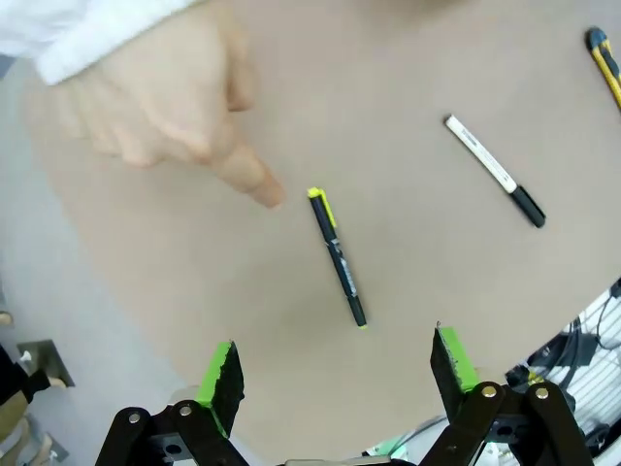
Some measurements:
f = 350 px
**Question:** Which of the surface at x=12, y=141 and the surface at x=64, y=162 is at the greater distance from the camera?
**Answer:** The surface at x=12, y=141.

